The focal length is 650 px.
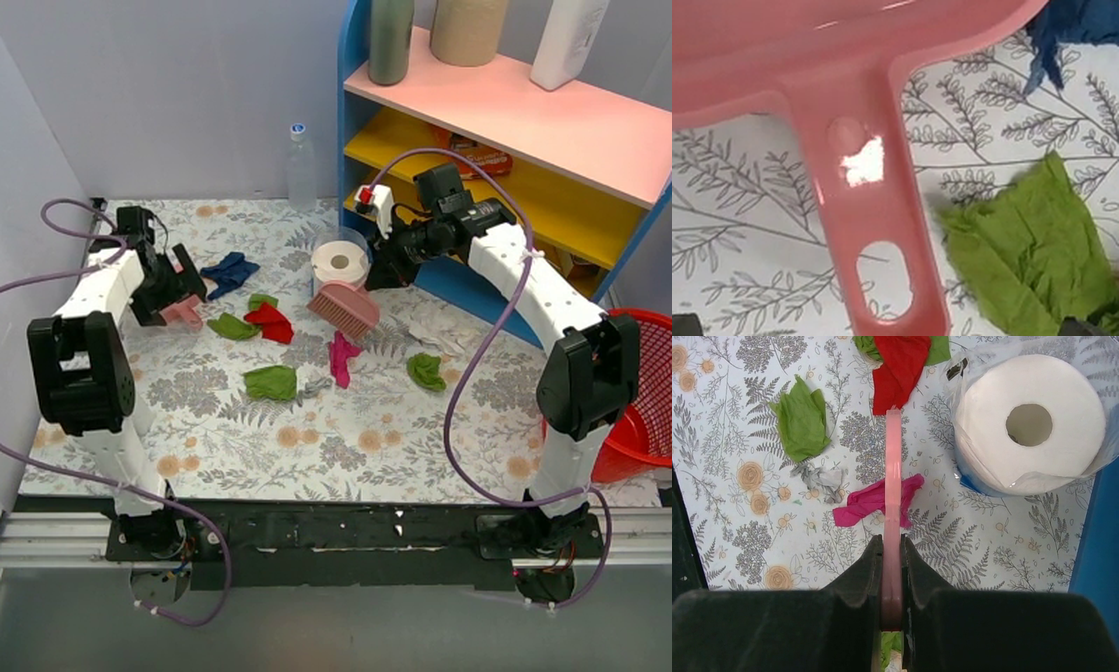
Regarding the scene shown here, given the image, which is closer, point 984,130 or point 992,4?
point 992,4

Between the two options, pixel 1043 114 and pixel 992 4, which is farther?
pixel 1043 114

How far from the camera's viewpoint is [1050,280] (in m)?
0.23

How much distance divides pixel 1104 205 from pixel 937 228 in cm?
6.1

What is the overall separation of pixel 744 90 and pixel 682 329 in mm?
62

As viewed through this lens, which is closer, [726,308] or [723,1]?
[723,1]

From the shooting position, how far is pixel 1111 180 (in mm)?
225

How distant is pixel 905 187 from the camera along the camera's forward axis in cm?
17.1

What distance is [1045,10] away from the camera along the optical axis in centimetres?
18.5

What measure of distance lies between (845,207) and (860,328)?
3.4 centimetres

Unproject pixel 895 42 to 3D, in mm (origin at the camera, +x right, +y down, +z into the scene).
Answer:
(0, -32, 176)

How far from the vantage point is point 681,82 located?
0.17m

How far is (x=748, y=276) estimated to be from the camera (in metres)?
0.21

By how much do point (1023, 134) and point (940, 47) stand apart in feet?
0.17

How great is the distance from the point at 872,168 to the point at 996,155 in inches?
2.21

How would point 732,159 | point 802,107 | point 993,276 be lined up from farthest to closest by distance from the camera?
1. point 993,276
2. point 732,159
3. point 802,107

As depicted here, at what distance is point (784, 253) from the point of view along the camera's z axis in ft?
0.68

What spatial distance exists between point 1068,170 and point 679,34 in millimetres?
127

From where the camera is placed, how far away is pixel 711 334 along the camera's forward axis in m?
0.21

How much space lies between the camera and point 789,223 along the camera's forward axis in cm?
20.3

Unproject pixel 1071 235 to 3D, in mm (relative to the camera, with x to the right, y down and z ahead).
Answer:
(61, 24, 227)

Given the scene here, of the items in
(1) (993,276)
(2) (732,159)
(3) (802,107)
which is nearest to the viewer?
(3) (802,107)

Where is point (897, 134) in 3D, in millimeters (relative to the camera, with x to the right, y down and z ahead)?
(0, -8, 168)
